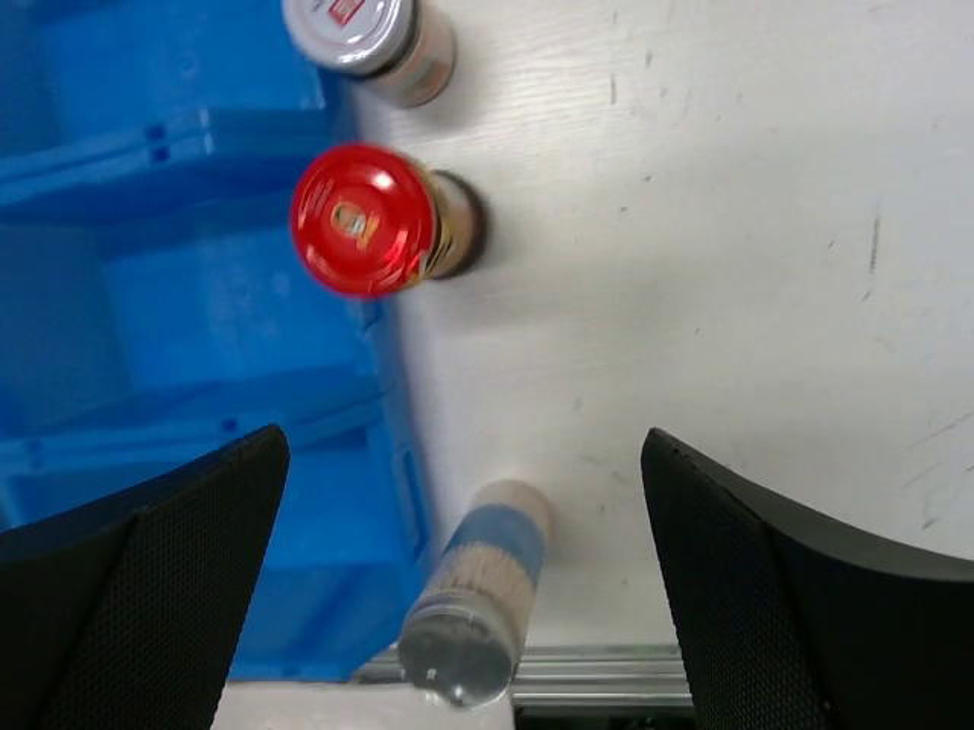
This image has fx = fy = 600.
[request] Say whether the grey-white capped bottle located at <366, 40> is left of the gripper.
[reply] Yes
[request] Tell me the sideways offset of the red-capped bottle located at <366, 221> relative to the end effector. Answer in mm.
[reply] It comes to 46mm to the left.
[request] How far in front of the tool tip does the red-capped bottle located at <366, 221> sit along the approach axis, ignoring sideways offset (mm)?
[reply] Roughly 129mm ahead of the tips.
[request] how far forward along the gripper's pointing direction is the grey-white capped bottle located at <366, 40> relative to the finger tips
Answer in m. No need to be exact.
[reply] Roughly 0.21m ahead of the tips.
